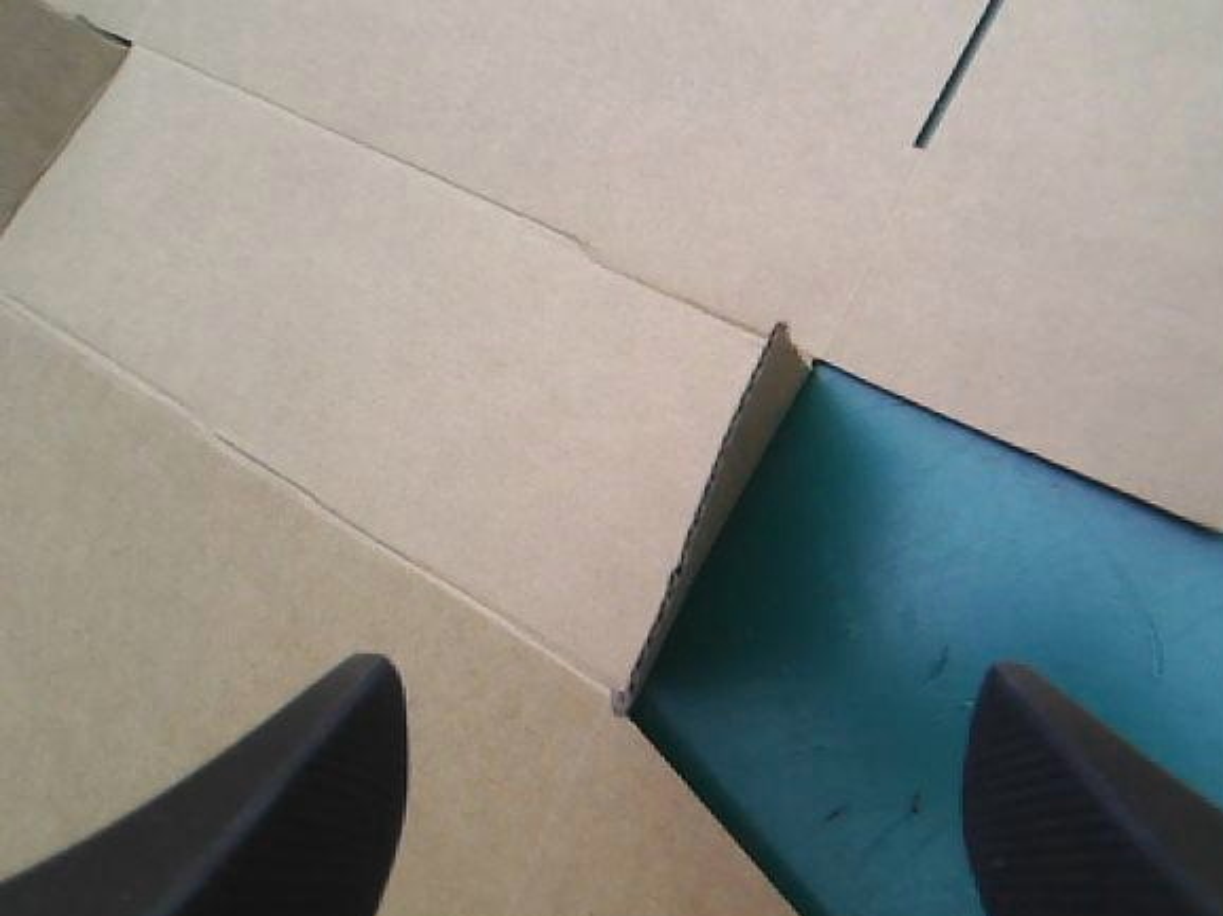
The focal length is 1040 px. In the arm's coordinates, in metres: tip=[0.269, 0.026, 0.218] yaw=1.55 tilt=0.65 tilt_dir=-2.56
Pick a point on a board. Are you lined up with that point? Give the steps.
Board: at (424, 381)
Going straight down, the gripper lands at: (905, 682)
Offset right in the image ≈ -0.142 m
Offset up in the image ≈ 0.082 m
Image right, in the arm's axes = (cos(yaw), sin(yaw)) = (cos(1.55), sin(1.55)) = (0.021, 1.000)
Image up, in the arm's axes = (-sin(yaw), cos(yaw)) = (-1.000, 0.021)
Move = offset right × image right + offset up × image up = -0.142 × (0.021, 1.000) + 0.082 × (-1.000, 0.021) = (-0.085, -0.140) m
Goal = tip + move = (0.269, 0.026) + (-0.085, -0.140) = (0.184, -0.114) m
Distance to move = √((-0.085)² + (-0.140)²) = 0.164 m
Lined up (within 0.02 m)? 0.164 ≥ 0.02, so no
